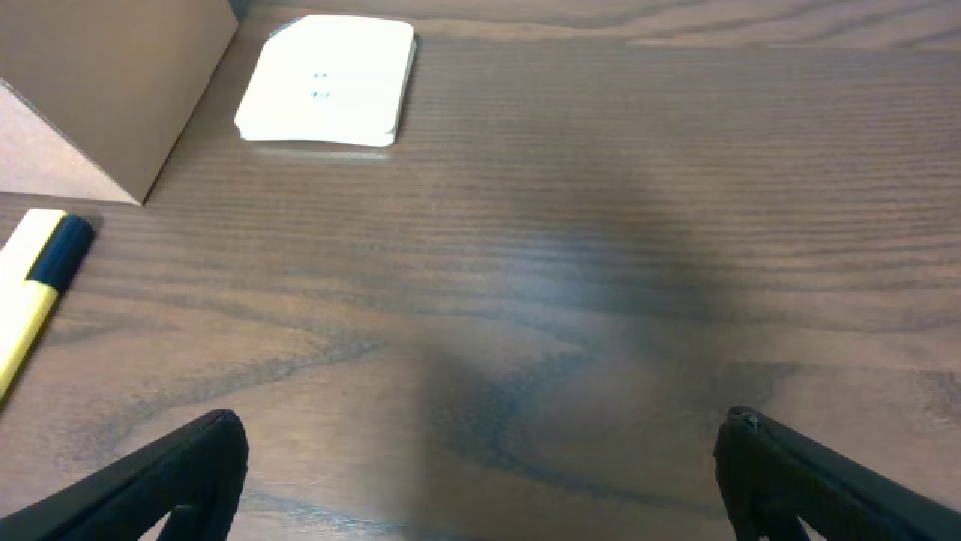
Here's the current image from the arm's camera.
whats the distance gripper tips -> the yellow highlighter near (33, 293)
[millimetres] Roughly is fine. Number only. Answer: 211
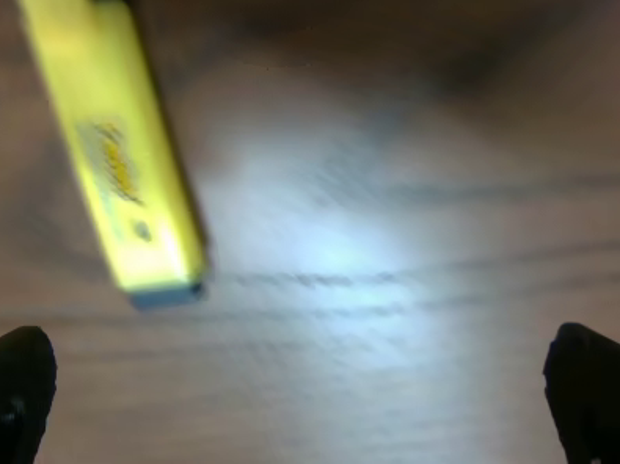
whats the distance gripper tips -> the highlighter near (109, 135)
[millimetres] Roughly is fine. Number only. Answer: 73
